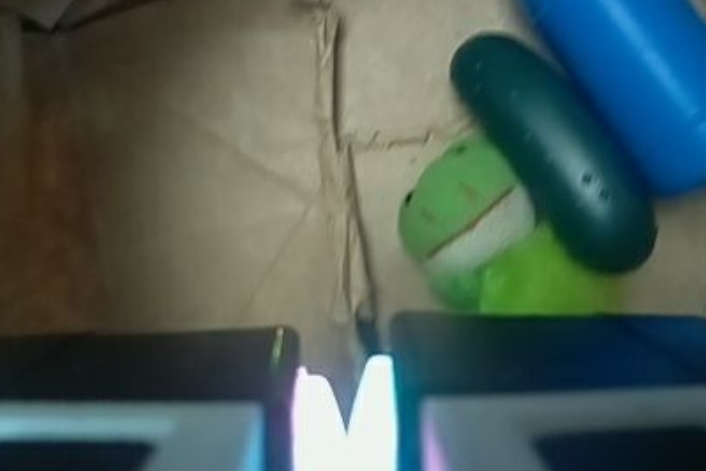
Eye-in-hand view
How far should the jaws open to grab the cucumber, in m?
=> 0.023 m
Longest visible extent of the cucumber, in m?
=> 0.071 m
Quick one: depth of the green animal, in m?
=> 0.141 m
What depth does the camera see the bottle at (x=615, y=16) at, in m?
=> 0.135 m
